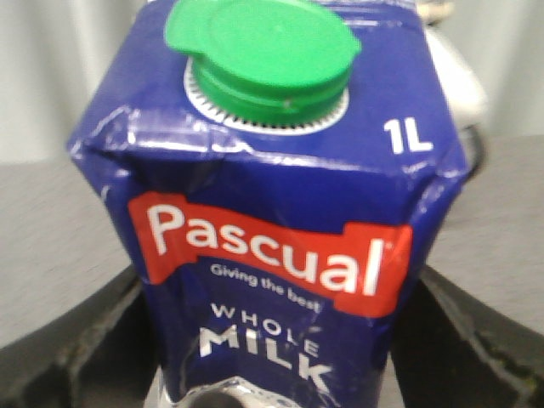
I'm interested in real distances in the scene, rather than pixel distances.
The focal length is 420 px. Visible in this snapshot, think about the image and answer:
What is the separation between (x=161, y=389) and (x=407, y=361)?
0.046 meters

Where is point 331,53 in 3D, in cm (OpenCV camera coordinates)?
(0.9, -2.0, 6.2)

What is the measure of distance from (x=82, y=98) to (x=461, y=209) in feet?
1.413

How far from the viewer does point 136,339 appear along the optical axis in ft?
0.227

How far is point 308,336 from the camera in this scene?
8.3 cm

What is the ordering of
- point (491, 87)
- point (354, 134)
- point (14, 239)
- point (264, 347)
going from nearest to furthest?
point (354, 134), point (264, 347), point (14, 239), point (491, 87)

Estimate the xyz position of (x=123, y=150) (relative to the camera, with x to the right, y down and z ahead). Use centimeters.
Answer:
(-2.2, -0.5, 6.1)

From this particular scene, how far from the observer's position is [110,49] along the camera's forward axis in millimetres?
449

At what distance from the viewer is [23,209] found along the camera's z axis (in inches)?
15.97

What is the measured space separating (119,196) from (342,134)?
0.036m

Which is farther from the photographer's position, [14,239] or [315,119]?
[14,239]

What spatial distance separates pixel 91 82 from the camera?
1.526 ft

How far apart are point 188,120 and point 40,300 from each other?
0.312 metres

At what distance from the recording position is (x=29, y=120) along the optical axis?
18.65 inches

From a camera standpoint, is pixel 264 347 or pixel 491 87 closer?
pixel 264 347

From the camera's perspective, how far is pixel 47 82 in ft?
1.526

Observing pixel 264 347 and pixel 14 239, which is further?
pixel 14 239

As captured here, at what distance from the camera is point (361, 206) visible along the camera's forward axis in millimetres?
62

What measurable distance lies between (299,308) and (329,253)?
0.053 feet

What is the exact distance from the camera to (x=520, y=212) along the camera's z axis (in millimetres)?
415

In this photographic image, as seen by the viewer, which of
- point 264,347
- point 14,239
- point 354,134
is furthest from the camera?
point 14,239

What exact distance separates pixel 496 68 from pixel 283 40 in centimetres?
52.8

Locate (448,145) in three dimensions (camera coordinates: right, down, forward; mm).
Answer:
(26, -6, 62)
